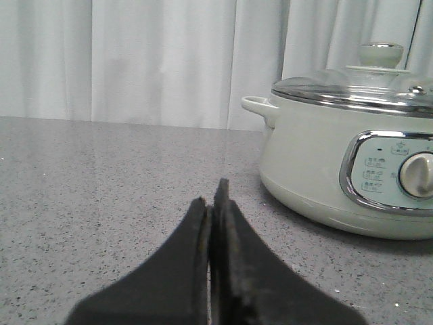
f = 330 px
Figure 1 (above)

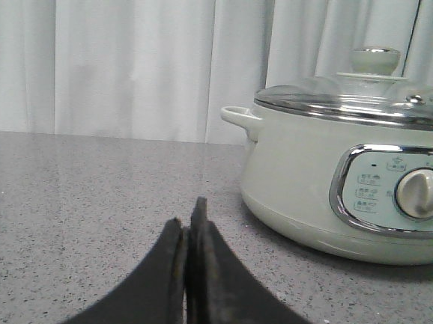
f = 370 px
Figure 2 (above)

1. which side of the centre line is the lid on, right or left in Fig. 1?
Right.
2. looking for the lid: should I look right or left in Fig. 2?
Right.
